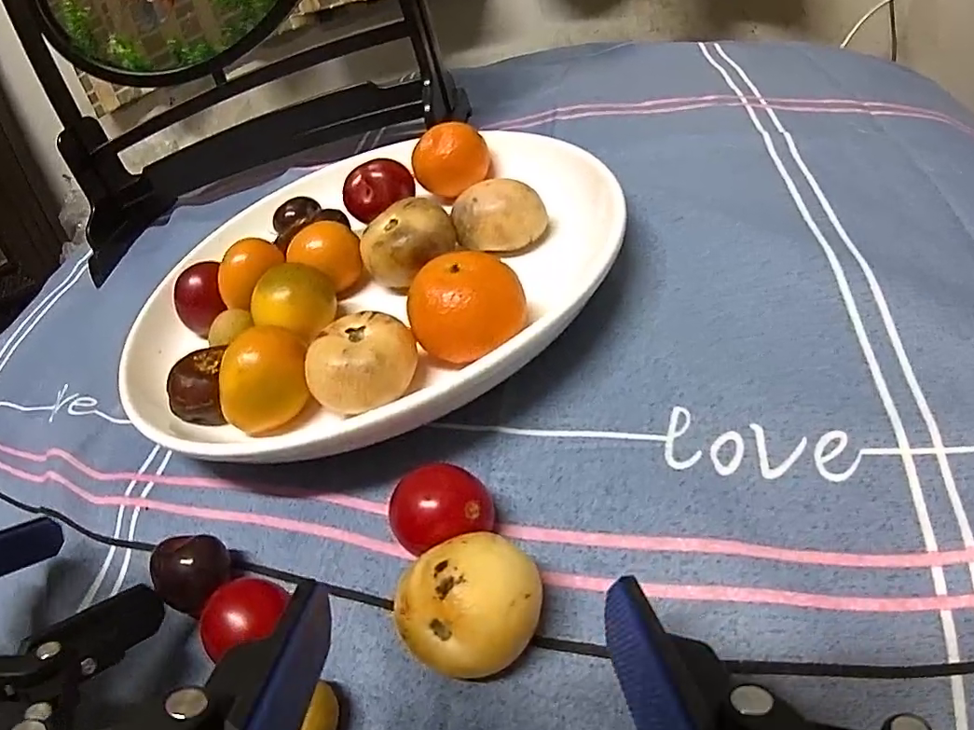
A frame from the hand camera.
The speckled yellow fruit seen at (469, 603) measures 3.4 cm across.
Comparing the red tomato seen at (438, 502) and the speckled yellow fruit seen at (469, 603), the smaller distance from the camera belongs to the speckled yellow fruit.
In the real scene, the speckled yellow fruit seen at (469, 603) and the red tomato seen at (438, 502) are separated by 3.8 cm, point to point.
